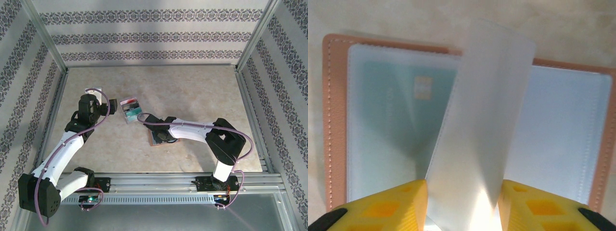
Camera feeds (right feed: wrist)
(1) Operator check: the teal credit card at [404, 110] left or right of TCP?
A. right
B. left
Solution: B. left
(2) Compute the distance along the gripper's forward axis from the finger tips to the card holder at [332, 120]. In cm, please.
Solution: 2.0 cm
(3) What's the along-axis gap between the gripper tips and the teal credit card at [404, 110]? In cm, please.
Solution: 2.2 cm
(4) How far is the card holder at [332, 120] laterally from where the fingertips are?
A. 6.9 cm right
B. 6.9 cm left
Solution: B. 6.9 cm left
